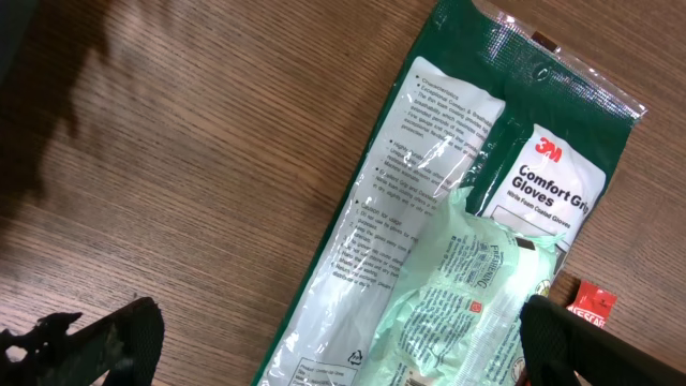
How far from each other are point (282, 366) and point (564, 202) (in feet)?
0.57

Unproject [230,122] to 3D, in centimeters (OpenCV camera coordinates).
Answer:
(-5.6, -3.5, 17.2)

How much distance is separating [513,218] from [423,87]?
0.08 meters

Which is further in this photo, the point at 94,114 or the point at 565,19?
the point at 565,19

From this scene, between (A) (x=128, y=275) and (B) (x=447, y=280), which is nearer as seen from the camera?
(B) (x=447, y=280)

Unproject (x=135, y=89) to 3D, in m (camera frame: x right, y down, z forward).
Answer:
(-0.100, -0.050, 0.165)

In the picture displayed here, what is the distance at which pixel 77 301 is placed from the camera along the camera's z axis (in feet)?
0.56

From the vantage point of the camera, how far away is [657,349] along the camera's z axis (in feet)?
0.72

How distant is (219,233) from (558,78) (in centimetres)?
20.1

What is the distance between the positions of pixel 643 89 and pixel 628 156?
0.128 ft

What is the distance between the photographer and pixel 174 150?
170mm

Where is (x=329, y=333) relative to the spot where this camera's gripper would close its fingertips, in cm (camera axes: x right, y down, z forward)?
(-0.7, 4.1, 9.0)

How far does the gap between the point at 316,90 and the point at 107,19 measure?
10.2 centimetres

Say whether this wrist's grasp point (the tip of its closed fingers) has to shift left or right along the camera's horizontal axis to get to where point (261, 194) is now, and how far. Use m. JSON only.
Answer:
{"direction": "left", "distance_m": 0.041}

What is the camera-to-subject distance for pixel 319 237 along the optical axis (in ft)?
0.60

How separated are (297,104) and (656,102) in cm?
21.0

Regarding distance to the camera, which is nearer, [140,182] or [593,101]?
[140,182]

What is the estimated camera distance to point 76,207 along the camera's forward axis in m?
0.17

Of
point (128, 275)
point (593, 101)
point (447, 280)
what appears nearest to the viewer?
point (447, 280)

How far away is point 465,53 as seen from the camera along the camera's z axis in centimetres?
18.2

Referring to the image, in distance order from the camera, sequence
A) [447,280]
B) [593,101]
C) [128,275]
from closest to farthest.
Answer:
1. [447,280]
2. [128,275]
3. [593,101]

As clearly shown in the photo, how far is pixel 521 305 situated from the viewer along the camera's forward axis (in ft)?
0.51

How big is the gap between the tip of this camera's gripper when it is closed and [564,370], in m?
0.06

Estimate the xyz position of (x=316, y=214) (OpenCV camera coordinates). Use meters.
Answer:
(-0.014, 0.011, 0.182)

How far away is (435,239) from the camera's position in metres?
0.15

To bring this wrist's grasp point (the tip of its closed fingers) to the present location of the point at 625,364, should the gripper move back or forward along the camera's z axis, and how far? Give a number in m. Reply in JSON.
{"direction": "back", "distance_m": 0.034}

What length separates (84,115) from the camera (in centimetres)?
16.3
